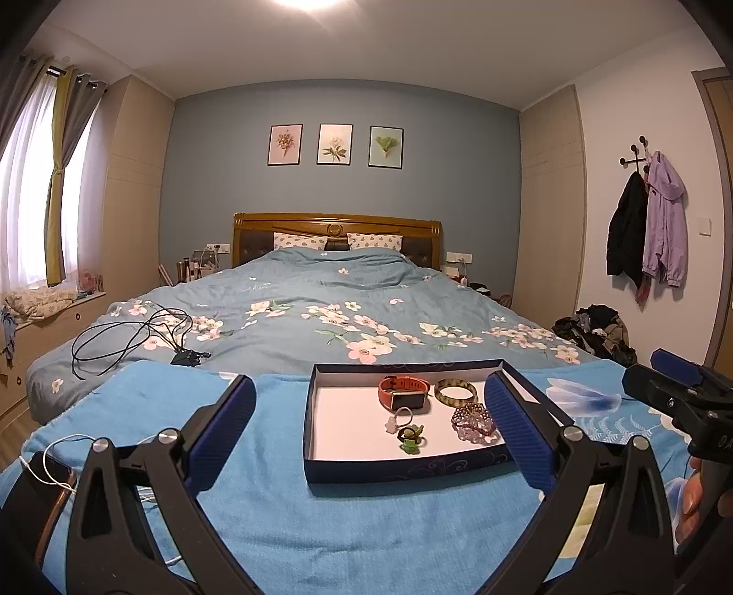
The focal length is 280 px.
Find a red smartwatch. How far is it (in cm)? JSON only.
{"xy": [393, 397], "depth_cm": 32.6}
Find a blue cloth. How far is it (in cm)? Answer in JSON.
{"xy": [434, 533], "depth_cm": 15.7}
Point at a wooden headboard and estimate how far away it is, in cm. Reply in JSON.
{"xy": [421, 236], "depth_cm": 235.0}
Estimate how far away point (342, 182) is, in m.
2.299
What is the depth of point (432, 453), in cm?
25.7
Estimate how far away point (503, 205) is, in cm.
242.4
